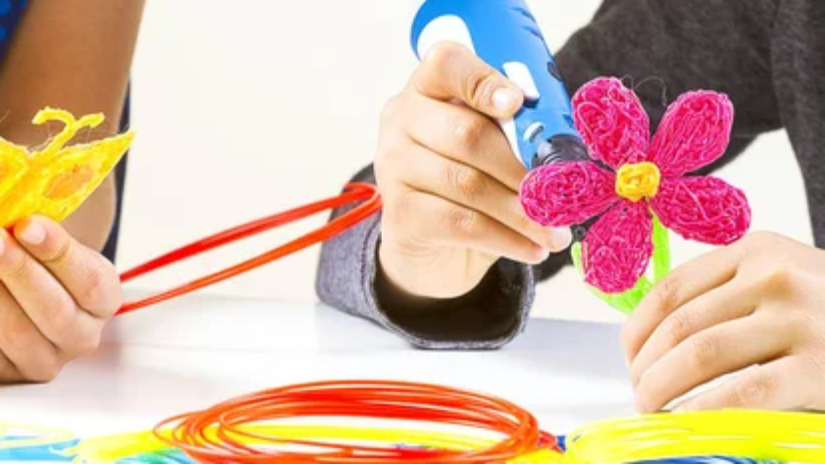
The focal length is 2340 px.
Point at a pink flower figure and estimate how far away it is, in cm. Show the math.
Pixel: (640, 181)
Opposite edges: (544, 225), (732, 127)
Size in the image = √((732 - 544)² + (225 - 127)²) = 212 px
Real size ≈ 7.4 cm
Depth = focal length · real size / size in the image = 2340 · 7.4 / 212 = 81.7 cm
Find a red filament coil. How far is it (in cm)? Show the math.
Pixel: (352, 459)
Opposite edges: (156, 435), (548, 435)
Size in the image = 548 - 156 = 392 px
Real size ≈ 13.1 cm
Depth = focal length · real size / size in the image = 2340 · 13.1 / 392 = 78.2 cm
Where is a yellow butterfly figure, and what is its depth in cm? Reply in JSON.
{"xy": [4, 183], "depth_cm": 82.9}
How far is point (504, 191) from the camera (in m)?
0.935
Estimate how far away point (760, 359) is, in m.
0.823
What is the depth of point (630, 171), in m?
0.821
